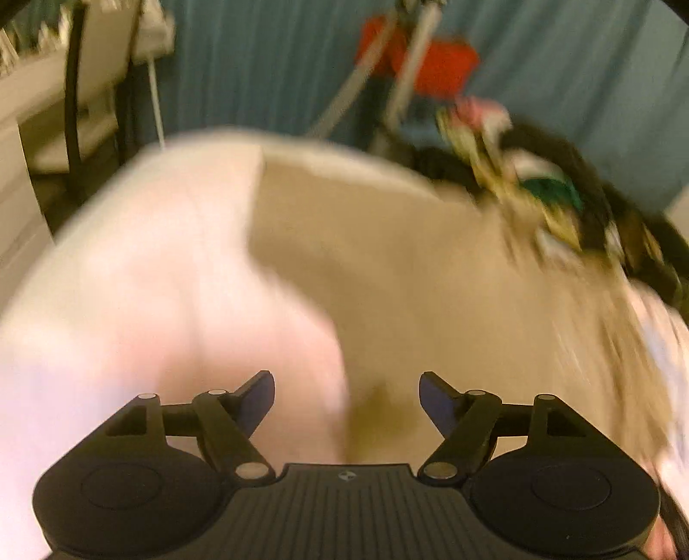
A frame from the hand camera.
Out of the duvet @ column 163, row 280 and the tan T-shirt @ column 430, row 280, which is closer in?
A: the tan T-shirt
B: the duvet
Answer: B
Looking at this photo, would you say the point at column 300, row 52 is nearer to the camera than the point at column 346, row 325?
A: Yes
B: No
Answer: B
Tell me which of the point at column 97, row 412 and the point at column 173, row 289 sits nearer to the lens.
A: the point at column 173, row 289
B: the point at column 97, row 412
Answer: B
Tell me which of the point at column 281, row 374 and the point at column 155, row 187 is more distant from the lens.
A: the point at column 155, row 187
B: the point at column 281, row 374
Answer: A
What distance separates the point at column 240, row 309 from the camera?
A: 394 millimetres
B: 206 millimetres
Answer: B
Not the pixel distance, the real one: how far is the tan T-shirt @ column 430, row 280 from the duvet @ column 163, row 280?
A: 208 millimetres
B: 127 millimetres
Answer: A
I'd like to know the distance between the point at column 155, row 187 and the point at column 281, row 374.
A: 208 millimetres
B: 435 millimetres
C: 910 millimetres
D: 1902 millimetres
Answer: A
